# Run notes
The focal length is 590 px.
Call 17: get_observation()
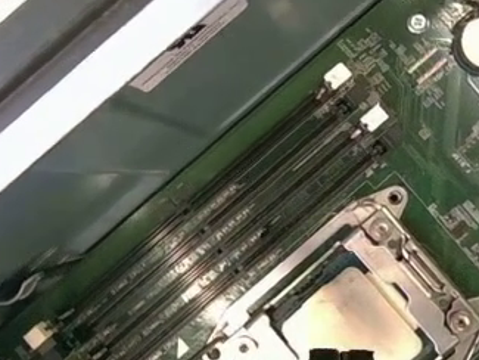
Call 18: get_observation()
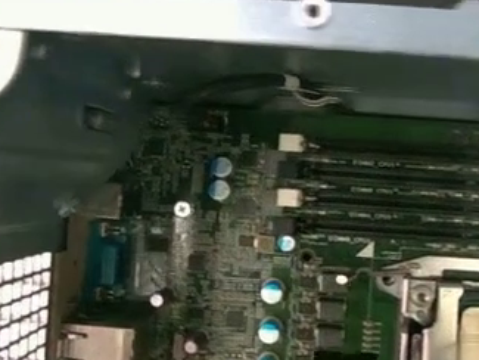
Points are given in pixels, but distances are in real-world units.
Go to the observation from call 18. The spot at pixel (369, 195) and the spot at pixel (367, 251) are 0.02 meters apart.
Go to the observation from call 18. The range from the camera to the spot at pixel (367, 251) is 0.23 meters.
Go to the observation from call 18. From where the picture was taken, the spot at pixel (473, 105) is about 0.20 meters away.
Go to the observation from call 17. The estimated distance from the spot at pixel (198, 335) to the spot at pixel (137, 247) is 0.04 meters.
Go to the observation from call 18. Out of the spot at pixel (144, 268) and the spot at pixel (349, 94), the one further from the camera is the spot at pixel (144, 268).
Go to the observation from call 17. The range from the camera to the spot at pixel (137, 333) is 0.24 meters.
